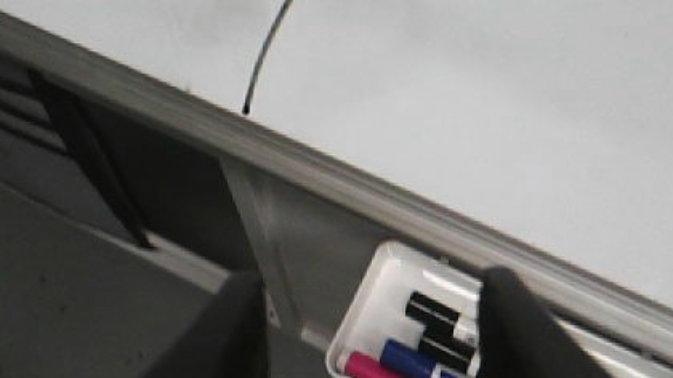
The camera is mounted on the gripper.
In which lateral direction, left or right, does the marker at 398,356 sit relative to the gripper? Right, as far as I can tell.
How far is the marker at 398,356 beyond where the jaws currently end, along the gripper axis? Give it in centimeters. Around 27.8 cm forward.
